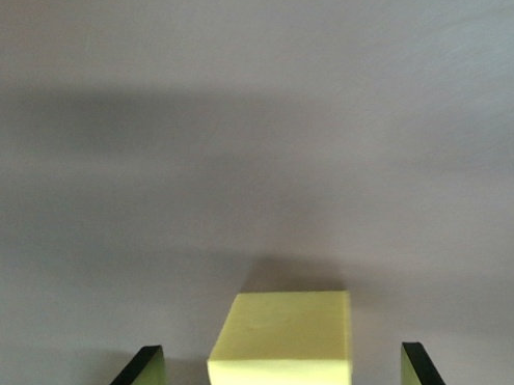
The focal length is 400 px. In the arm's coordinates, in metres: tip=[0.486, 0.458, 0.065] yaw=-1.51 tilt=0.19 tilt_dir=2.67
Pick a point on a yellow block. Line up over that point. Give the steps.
Yellow block: at (288, 368)
Going straight down, the gripper lands at: (283, 351)
Gap right in the picture ≈ 0.003 m
Gap up in the picture ≈ -0.003 m
Picture right, in the arm's axes = (cos(yaw), sin(yaw)) = (cos(-1.51), sin(-1.51)) = (0.061, -0.998)
Picture up, in the arm's axes = (-sin(yaw), cos(yaw)) = (0.998, 0.061)
Move = gap right × picture right + gap up × picture up = 0.003 × (0.061, -0.998) + (-0.003) × (0.998, 0.061) = (-0.003, -0.003) m
Goal = tip + move = (0.486, 0.458) + (-0.003, -0.003) = (0.483, 0.455) m
Distance to move = √((-0.003)² + (-0.003)²) = 0.004 m
Lined up to begin with (within 0.02 m)? 0.004 < 0.02, so yes
